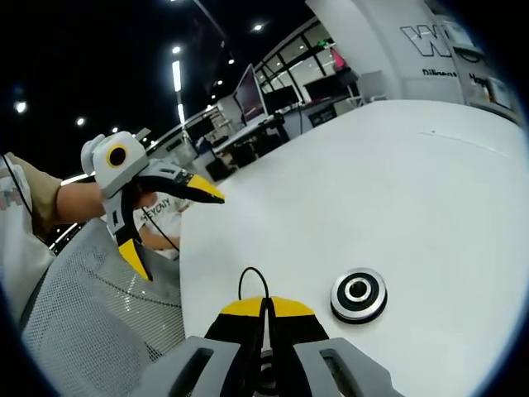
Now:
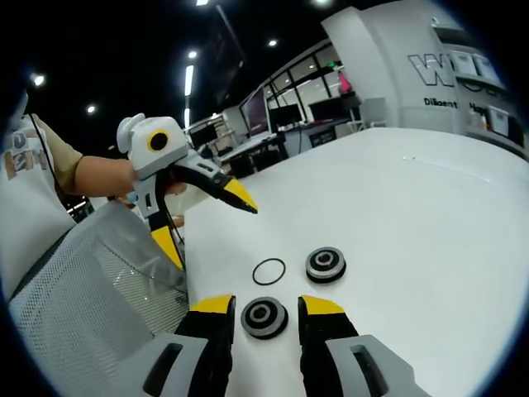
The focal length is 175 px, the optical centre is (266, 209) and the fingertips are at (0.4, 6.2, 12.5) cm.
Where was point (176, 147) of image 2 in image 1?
[136, 159]
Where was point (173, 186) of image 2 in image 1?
[142, 198]
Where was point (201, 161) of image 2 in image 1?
[163, 166]
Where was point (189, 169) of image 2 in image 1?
[153, 177]
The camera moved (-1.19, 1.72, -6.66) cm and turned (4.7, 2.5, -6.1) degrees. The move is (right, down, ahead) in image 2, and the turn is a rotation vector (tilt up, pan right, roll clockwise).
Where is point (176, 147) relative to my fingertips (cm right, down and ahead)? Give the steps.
Same point in image 1: (136, 159)
Lens distortion: too large to triangulate
Depth by eye ≈ 18.6 cm
Right of the camera ≈ -11.2 cm
Down from the camera ≈ -7.6 cm
Offset = (right, down, depth) − fingertips = (-11.2, -7.6, 18.6) − (0.4, 6.2, 12.5) = (-11.6, -13.8, 6.1) cm
Would the fingertips close on that exact spot? no
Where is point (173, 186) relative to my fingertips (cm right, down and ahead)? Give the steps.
Same point in image 1: (142, 198)
Lens distortion: too large to triangulate
Depth by eye ≈ 23.0 cm
Right of the camera ≈ -13.8 cm
Down from the camera ≈ -3.3 cm
Offset = (right, down, depth) − fingertips = (-13.8, -3.3, 23.0) − (0.4, 6.2, 12.5) = (-14.2, -9.5, 10.5) cm
Would the fingertips close on that exact spot? no
